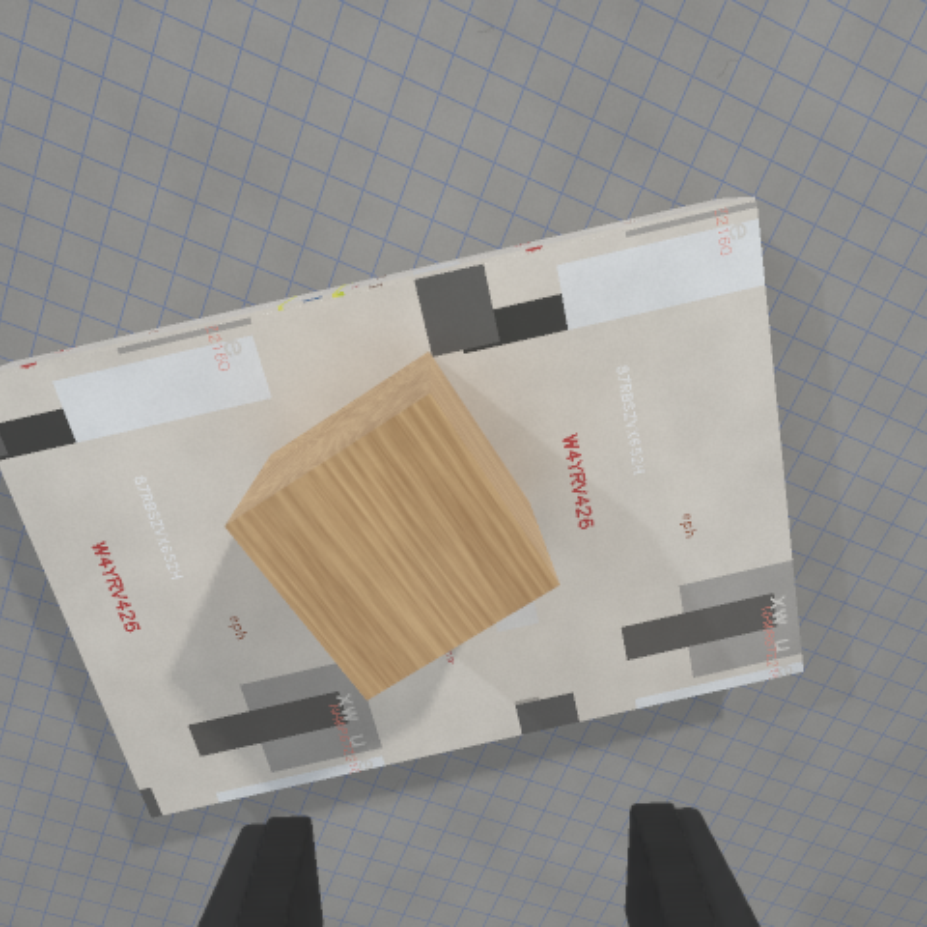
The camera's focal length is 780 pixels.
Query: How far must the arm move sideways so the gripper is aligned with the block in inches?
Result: 0.6 in to the left.
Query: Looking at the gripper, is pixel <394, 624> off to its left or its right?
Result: Left.
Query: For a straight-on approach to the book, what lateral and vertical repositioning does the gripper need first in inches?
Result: 1.0 in to the right and 1.7 in up.
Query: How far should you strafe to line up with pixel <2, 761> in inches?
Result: 5.8 in to the left.
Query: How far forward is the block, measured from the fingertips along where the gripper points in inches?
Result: About 2.1 in.
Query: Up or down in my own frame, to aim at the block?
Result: Up.
